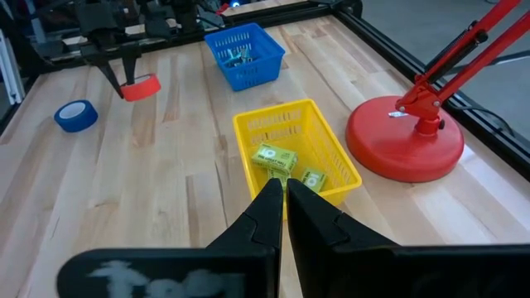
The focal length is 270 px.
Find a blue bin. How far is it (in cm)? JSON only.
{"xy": [258, 71], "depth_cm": 46.9}
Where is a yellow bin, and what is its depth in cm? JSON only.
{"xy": [287, 125], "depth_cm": 37.7}
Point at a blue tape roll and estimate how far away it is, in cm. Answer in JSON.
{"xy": [76, 115], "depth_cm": 43.9}
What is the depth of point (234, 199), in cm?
33.2
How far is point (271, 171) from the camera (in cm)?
33.6
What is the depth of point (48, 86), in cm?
55.9
